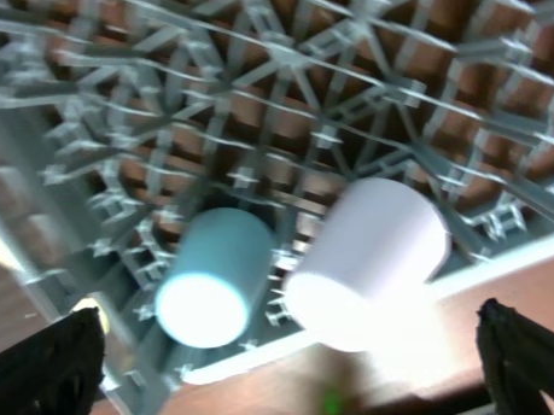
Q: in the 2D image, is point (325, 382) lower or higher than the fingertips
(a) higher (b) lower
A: b
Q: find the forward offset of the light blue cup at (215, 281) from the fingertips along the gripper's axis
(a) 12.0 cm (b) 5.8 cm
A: a
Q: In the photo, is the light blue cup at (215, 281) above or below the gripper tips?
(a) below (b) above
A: b
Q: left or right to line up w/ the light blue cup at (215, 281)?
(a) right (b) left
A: b
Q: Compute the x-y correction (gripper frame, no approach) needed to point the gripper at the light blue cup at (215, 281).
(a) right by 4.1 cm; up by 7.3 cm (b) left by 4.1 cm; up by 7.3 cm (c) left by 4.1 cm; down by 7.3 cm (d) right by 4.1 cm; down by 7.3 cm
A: c
